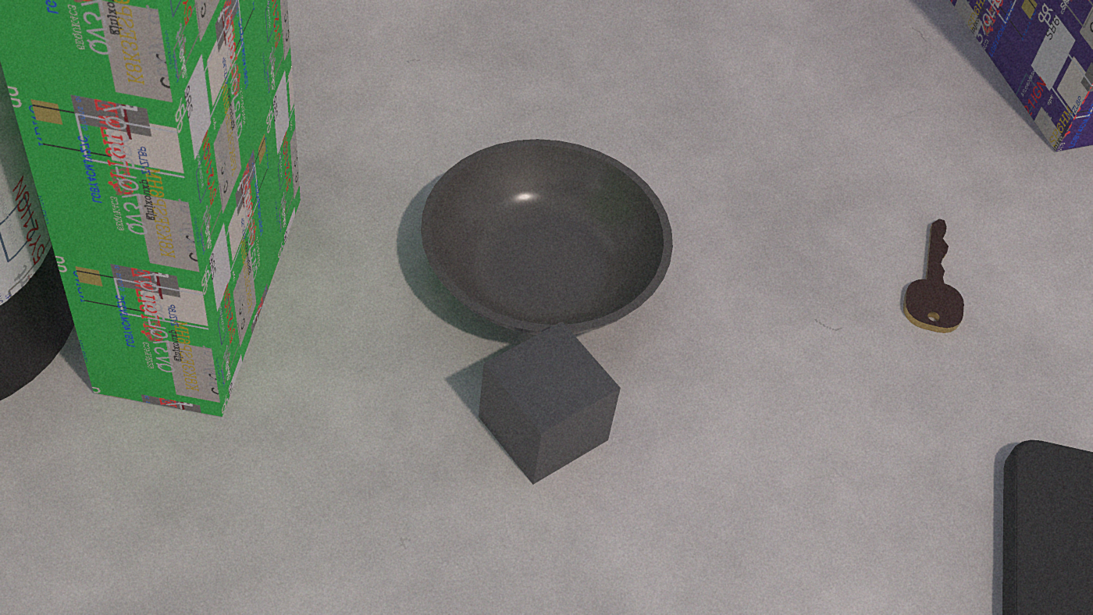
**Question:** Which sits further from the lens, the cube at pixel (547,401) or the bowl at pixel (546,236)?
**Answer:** The bowl.

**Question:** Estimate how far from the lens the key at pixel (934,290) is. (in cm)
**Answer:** 49.3cm.

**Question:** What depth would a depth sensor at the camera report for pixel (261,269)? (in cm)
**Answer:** 45.6cm.

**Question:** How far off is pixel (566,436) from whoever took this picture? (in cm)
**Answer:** 42.5cm.

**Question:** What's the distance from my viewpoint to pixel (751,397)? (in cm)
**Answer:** 46.3cm.

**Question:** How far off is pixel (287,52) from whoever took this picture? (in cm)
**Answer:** 43.7cm.

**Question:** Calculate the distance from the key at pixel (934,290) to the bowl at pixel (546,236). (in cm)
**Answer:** 13.5cm.

